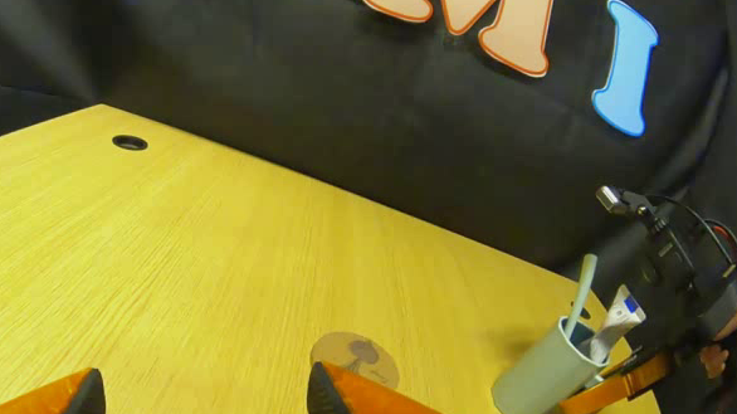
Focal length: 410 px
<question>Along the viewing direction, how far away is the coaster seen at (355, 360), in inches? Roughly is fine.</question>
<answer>It's 13 inches away.</answer>
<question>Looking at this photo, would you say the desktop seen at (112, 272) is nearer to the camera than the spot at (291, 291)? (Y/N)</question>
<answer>Y.</answer>
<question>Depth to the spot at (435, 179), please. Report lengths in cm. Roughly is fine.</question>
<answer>I'd say 70 centimetres.</answer>
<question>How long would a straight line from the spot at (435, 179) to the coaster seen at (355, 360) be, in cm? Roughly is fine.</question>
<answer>About 45 centimetres apart.</answer>
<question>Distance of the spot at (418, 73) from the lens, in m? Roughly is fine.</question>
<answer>I'd estimate 0.61 metres.</answer>
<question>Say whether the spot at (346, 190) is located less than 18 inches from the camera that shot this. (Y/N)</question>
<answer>N.</answer>
